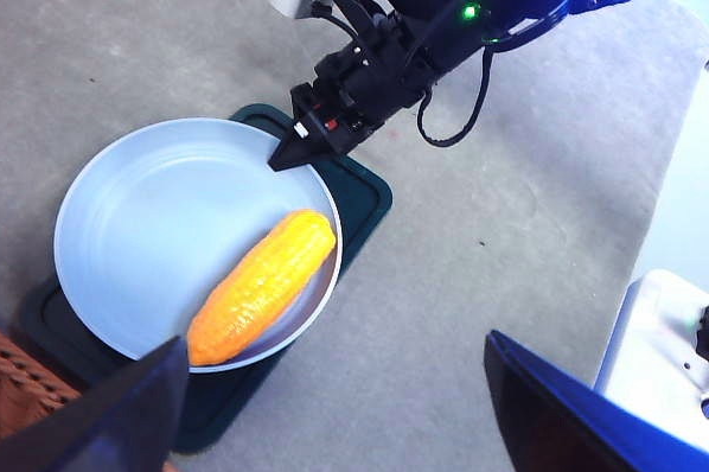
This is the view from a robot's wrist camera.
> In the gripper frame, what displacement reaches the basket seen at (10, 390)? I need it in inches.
7.2 to the left, 4.9 down, 5.6 forward
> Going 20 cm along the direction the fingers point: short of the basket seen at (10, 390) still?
no
